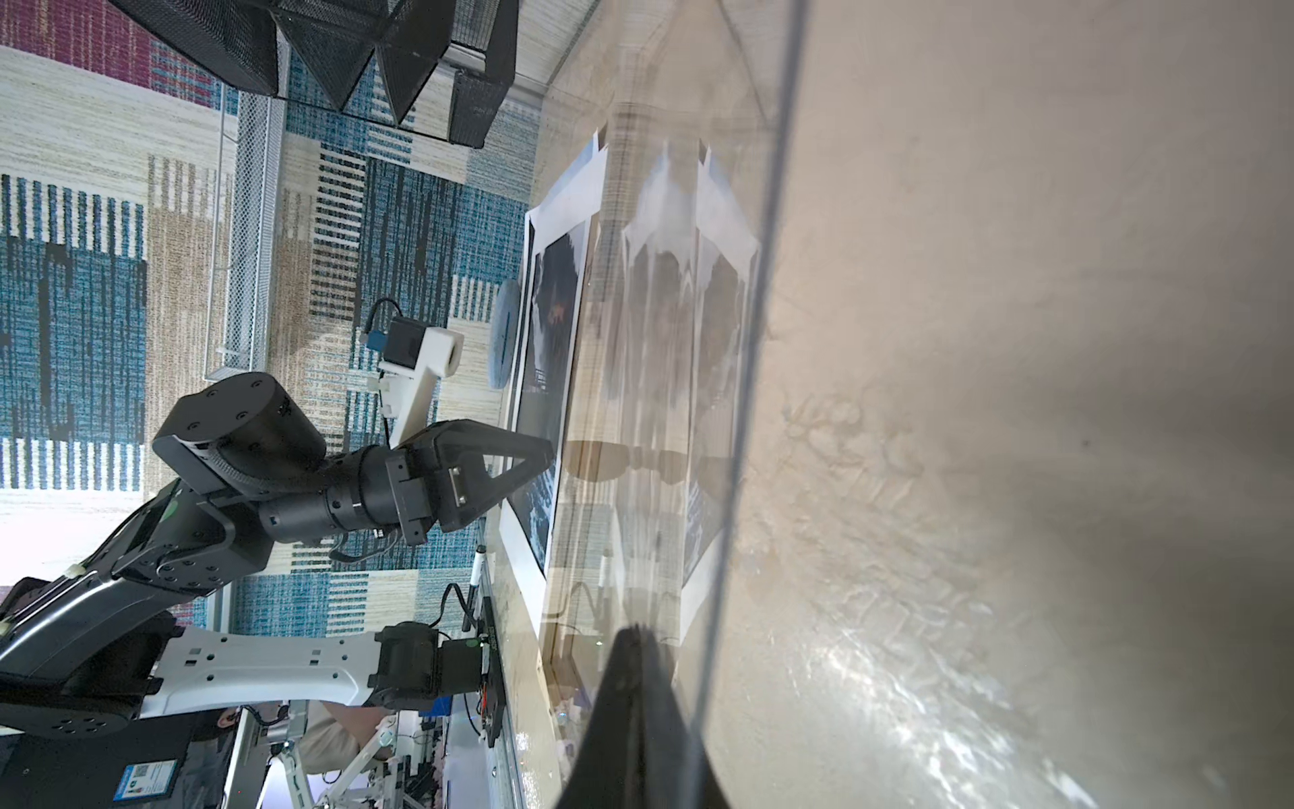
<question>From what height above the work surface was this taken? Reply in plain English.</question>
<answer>The camera is at 11.7 cm.</answer>
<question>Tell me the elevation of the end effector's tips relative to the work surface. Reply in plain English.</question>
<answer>I'd estimate 7.2 cm.</answer>
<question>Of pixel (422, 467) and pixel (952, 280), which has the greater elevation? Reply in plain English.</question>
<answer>Pixel (422, 467) is higher.</answer>
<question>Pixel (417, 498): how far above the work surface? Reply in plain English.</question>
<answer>It's 11.4 cm up.</answer>
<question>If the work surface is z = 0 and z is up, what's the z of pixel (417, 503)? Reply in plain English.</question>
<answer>Its height is 11.4 cm.</answer>
